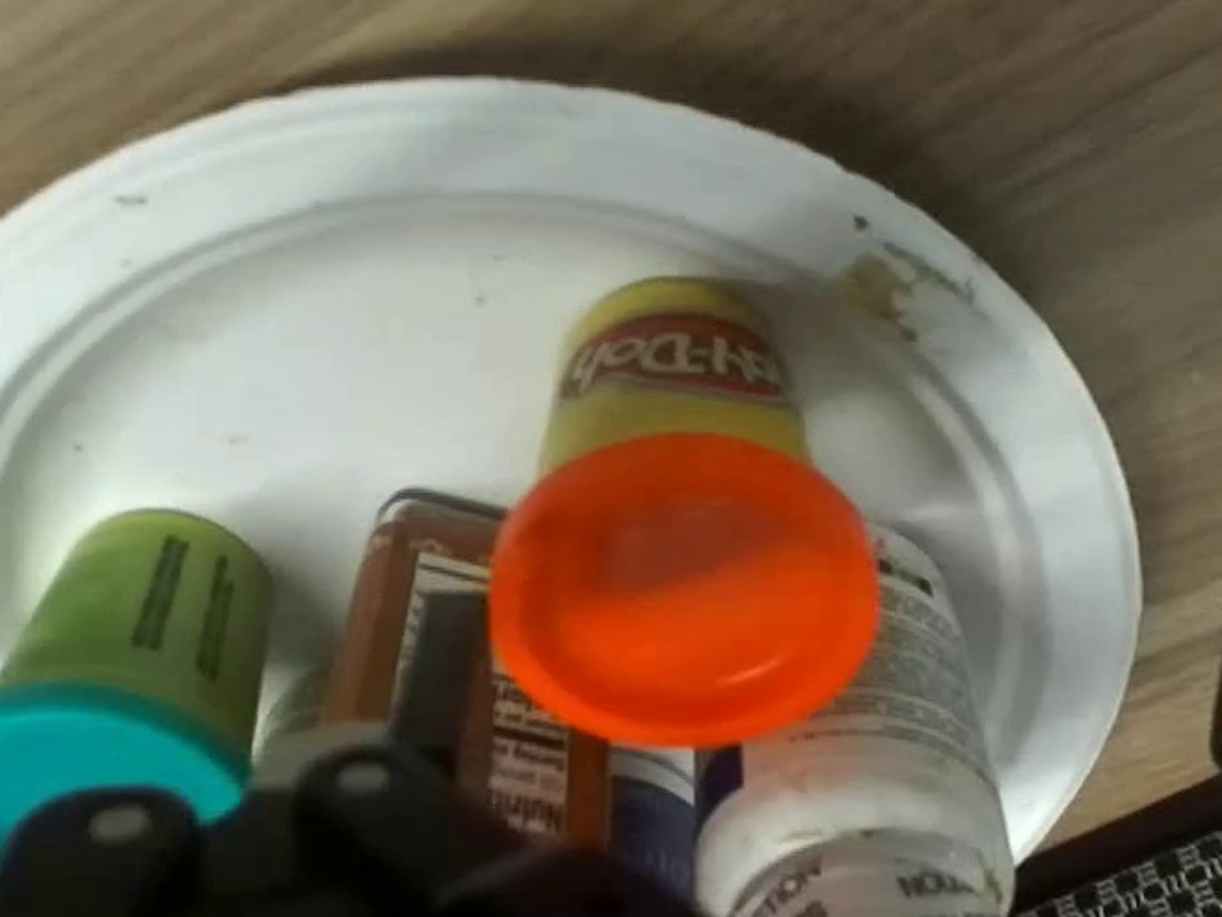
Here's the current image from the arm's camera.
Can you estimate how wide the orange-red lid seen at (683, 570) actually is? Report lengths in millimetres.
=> 50
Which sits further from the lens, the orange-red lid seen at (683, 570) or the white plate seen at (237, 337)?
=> white plate
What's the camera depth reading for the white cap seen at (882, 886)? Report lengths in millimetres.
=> 177
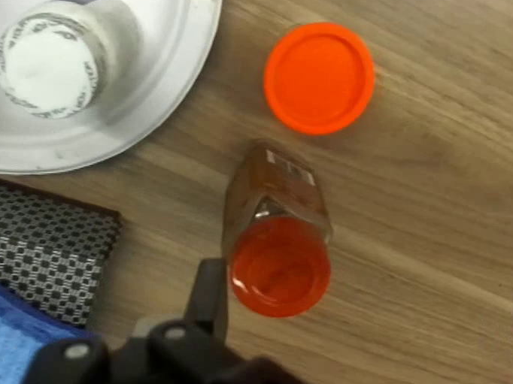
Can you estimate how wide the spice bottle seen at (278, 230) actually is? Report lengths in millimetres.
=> 52
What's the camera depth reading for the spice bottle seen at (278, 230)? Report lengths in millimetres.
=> 229
